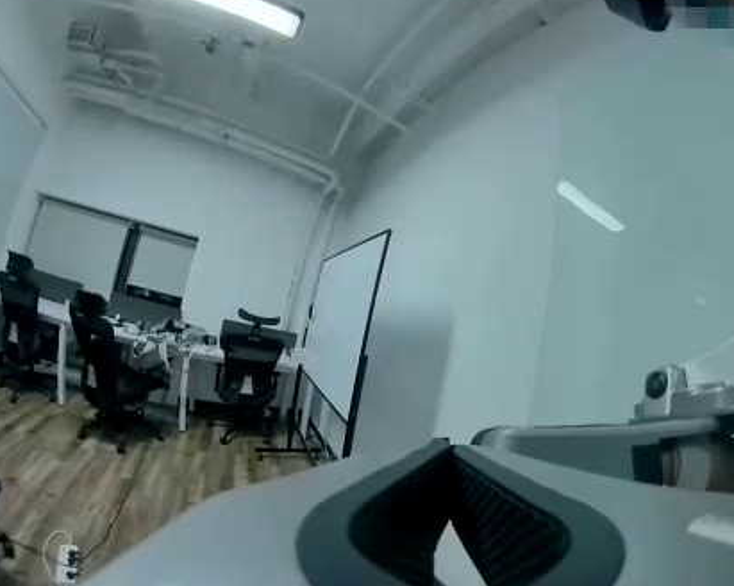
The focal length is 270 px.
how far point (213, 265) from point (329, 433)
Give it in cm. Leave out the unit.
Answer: 233.9
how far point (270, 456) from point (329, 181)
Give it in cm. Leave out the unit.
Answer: 317.5
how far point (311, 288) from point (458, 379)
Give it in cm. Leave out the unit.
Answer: 266.4
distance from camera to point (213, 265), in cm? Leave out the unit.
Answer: 324.9
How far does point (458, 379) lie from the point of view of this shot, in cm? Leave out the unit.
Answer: 124.1
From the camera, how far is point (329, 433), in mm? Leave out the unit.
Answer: 2628
